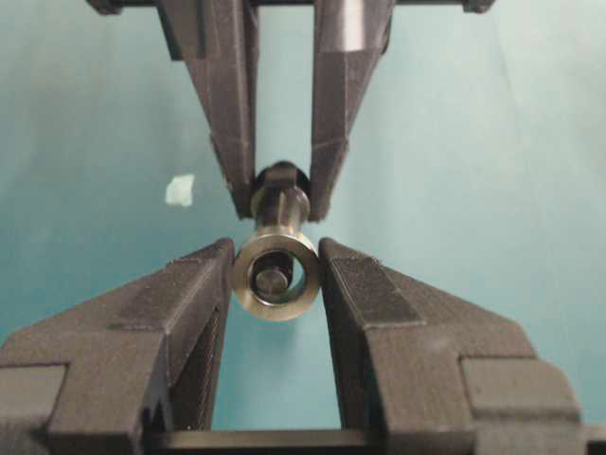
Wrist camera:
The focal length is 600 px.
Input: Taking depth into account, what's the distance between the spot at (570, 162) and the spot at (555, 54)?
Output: Close to 6.2 centimetres.
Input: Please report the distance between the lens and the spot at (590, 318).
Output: About 25.4 centimetres.
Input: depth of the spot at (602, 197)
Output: 27.7 centimetres, roughly.
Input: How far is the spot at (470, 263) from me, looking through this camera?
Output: The camera is 25.3 centimetres from the spot at (470, 263).
